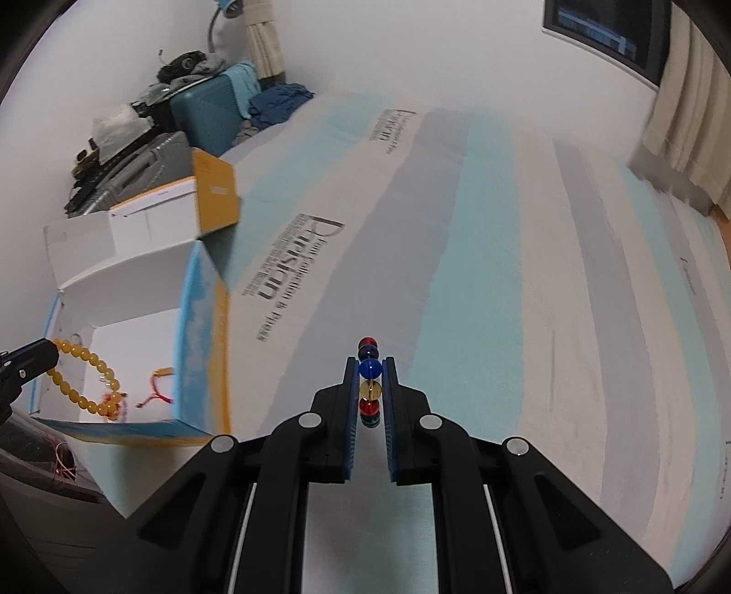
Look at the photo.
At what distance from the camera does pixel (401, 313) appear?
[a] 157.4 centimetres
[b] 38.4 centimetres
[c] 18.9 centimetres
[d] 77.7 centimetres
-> [b]
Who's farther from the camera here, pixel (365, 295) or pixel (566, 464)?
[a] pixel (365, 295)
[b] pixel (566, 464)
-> [a]
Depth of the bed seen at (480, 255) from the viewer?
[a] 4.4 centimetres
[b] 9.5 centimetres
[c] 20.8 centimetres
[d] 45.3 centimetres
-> [d]
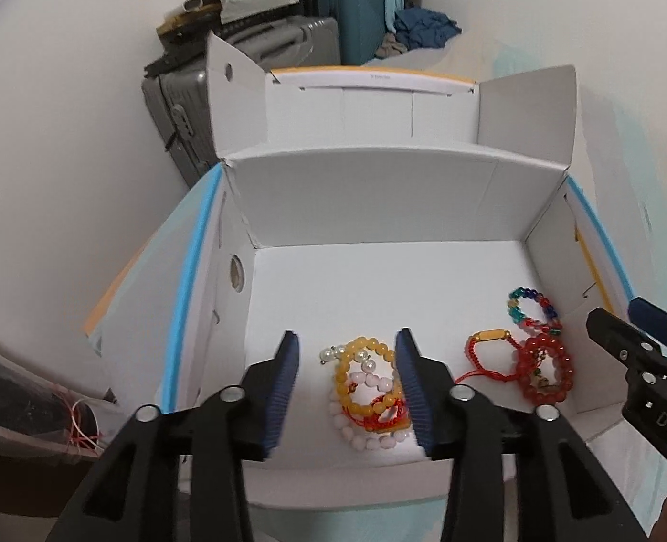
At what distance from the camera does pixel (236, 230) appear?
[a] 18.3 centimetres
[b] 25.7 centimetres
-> [b]
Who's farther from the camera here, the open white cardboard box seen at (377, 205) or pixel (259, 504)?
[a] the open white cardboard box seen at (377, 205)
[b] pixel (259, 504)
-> [a]
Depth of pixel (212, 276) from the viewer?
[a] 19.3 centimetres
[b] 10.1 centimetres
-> [a]
